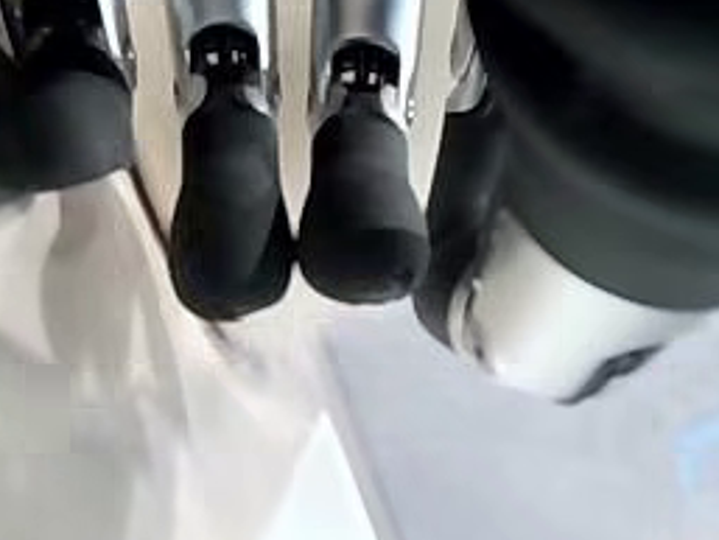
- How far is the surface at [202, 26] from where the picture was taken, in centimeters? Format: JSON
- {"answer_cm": 14.1}
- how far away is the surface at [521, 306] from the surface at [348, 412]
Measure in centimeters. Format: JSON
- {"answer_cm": 35.9}
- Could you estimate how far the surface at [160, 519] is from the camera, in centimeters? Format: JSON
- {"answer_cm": 15.0}
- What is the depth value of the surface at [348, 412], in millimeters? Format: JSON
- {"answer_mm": 459}
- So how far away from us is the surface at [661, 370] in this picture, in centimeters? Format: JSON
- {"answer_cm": 47.4}
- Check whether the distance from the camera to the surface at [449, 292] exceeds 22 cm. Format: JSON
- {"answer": false}
